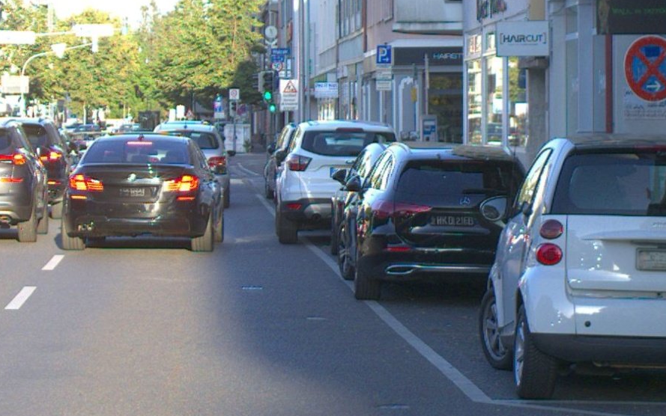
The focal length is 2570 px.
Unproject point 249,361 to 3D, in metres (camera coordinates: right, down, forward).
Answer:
(-0.57, 1.05, 17.62)

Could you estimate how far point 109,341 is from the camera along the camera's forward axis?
63.0ft

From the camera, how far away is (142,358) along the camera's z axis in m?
17.9

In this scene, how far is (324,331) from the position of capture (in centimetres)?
2042

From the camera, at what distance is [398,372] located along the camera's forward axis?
678 inches

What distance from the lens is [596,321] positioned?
48.6 ft

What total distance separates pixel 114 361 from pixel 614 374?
4.06 metres

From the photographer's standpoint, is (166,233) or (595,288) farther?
(166,233)

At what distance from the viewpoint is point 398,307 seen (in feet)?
76.9

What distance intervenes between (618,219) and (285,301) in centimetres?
939

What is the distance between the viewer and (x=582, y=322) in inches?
583

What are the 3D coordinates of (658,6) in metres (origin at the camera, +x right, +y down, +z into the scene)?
(4.18, -2.58, 33.21)

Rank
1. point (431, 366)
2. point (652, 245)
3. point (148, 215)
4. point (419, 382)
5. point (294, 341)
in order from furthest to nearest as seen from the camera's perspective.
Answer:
point (148, 215)
point (294, 341)
point (431, 366)
point (419, 382)
point (652, 245)

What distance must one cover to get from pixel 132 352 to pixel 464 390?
10.8 feet

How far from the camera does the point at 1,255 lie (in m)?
31.1

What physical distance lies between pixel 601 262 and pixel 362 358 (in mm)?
3726

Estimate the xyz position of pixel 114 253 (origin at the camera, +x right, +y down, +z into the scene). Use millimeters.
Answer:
(-2690, 559, 31637)

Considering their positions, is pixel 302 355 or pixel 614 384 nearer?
pixel 614 384

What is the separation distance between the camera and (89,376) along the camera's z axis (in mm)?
16563

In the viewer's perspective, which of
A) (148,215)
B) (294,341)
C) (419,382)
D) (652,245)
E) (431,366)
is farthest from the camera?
(148,215)

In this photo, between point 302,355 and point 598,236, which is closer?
point 598,236

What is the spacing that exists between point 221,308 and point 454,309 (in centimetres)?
211

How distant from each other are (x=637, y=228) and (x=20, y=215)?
768 inches
